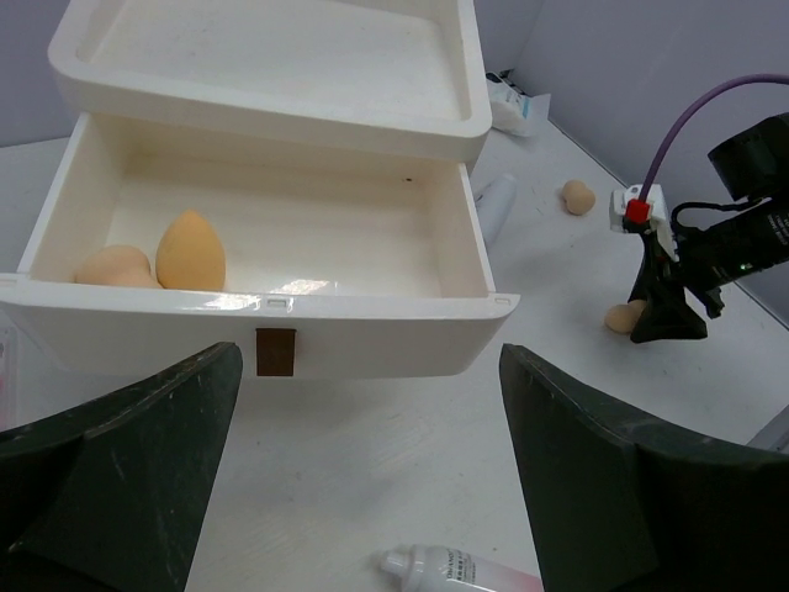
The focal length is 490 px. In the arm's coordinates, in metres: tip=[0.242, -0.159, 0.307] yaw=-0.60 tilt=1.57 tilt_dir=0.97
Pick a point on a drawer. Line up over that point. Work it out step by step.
Drawer: at (310, 222)
Where the gripper would land: (299, 556)
Offset right in the image ≈ -0.028 m (as if seen from straight overhead; perspective puts the point's pixel right of the landing spot)
Offset up in the image ≈ 0.189 m
Image right, in the arm's axes = (cos(yaw), sin(yaw)) = (cos(-0.60), sin(-0.60)) = (0.825, -0.565)
Image up, in the arm's axes = (-sin(yaw), cos(yaw)) = (0.565, 0.825)
Move = offset right · image right + offset up · image up = -0.028 · (0.825, -0.565) + 0.189 · (0.565, 0.825) = (0.084, 0.172) m
New position = tip + move = (0.242, -0.159) + (0.084, 0.172) = (0.326, 0.013) m
Distance to move = √(0.084² + 0.172²) = 0.191 m
Lined up before the move (within 0.02 m)? 0.191 ≥ 0.02, so no
